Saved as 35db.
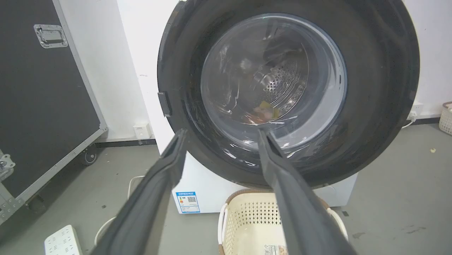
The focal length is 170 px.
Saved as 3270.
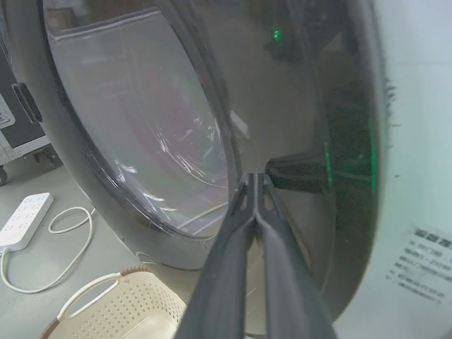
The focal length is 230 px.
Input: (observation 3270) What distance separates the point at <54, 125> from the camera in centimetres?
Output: 37.0
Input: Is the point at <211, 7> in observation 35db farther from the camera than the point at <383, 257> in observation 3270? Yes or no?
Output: Yes
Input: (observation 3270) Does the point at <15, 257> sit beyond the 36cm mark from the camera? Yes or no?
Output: Yes
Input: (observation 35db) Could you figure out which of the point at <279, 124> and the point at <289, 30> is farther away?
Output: point at <279, 124>
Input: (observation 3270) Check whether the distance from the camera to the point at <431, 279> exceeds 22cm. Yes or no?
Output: No
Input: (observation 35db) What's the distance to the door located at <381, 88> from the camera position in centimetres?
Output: 33.5
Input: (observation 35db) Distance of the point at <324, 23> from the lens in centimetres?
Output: 34.0
